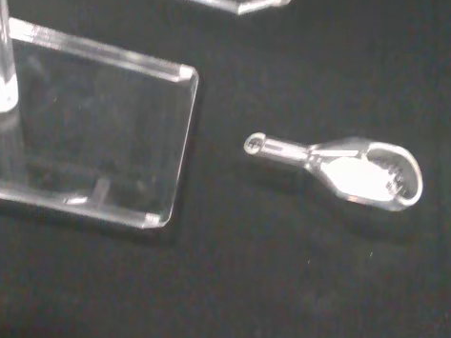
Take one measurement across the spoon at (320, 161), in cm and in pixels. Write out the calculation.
True span: about 10.4 cm
Edges: (244, 143), (422, 185)
Span in the image = sqrt((422 - 244)^2 + (185 - 143)^2) = 183 px
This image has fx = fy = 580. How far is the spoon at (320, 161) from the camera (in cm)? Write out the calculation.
Distance = focal length * true span / span in the image = 580 * 10.4 / 183 = 33.0 cm
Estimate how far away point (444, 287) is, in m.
0.330
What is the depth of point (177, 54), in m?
0.349
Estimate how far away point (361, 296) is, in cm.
31.5
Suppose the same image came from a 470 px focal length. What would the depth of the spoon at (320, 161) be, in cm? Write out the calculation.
Distance = focal length * true span / span in the image = 470 * 10.4 / 183 = 26.7 cm
